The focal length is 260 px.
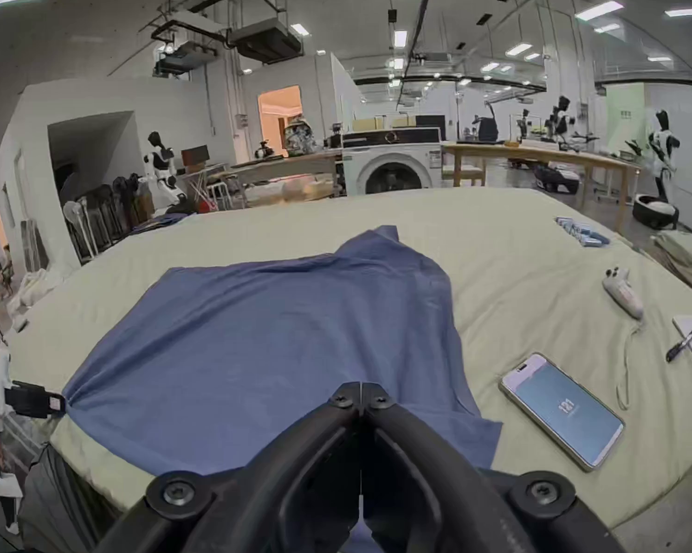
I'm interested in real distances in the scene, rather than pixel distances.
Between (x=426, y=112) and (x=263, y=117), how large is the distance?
15.526 feet

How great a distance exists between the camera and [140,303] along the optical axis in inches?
19.20

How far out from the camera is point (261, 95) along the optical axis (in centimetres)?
546.5

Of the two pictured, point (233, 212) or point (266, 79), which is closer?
point (233, 212)

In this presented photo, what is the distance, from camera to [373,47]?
6.084 m

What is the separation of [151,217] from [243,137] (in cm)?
308.0

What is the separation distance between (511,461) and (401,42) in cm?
827.3

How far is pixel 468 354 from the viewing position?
0.293m

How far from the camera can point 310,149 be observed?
1.714 m

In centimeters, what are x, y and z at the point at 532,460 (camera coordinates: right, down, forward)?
(16.8, 17.2, 16.2)

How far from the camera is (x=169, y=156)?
10.267ft

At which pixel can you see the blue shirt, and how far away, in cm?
[276,347], 35.3 cm

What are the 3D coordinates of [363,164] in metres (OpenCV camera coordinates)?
(0.101, -0.669, 1.485)

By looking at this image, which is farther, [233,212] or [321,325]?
[233,212]

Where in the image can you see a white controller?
[622,293]

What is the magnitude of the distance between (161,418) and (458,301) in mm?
448

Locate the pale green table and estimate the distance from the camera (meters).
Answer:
[517, 250], 0.495 meters

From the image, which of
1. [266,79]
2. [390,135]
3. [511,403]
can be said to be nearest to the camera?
[511,403]

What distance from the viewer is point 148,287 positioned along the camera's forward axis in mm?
559

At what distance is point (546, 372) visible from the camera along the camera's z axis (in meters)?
0.235

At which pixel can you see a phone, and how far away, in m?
(562, 409), 0.190 m

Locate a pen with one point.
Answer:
(683, 342)
